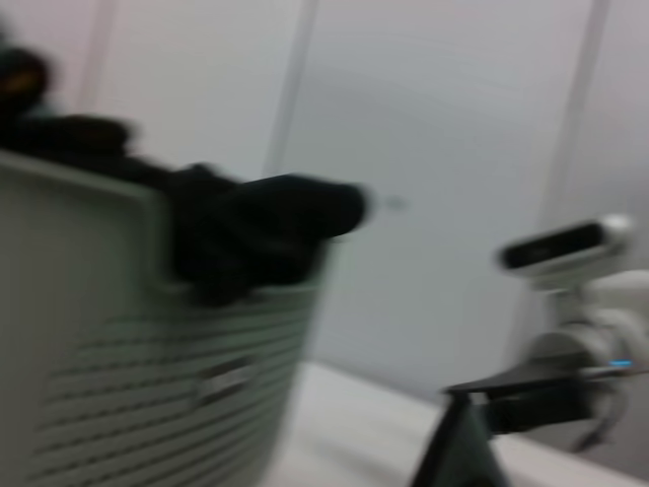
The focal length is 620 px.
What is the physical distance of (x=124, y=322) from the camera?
256 mm

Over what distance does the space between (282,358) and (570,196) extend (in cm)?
59.5

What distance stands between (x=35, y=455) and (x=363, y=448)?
441 millimetres

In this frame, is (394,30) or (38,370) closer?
(38,370)

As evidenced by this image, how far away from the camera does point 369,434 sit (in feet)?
2.22

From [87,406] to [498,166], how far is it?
71.9cm

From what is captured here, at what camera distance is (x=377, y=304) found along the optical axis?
35.63 inches

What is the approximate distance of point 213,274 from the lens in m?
0.28

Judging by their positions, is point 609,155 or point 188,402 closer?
point 188,402

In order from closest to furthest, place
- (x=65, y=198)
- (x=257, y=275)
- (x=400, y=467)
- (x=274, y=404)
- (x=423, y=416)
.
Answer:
(x=65, y=198)
(x=257, y=275)
(x=274, y=404)
(x=400, y=467)
(x=423, y=416)

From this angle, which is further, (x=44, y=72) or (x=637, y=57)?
(x=637, y=57)

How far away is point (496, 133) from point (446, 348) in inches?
12.18

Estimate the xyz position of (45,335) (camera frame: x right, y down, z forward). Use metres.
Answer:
(-0.098, 0.032, 0.224)

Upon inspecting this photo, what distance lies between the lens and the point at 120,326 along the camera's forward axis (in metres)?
0.25

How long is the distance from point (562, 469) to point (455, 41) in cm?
56.8

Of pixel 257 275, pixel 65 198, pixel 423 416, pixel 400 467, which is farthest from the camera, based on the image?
pixel 423 416

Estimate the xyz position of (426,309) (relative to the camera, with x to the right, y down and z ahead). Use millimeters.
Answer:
(156, 91, 890)

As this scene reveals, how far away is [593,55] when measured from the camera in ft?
2.71

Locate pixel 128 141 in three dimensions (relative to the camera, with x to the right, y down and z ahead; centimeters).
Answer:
(-8.3, -4.6, 27.1)

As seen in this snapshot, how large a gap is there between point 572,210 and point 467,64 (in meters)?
0.25

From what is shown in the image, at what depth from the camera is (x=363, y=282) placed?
2.983ft

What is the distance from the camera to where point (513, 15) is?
2.756 feet

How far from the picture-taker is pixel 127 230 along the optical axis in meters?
0.24
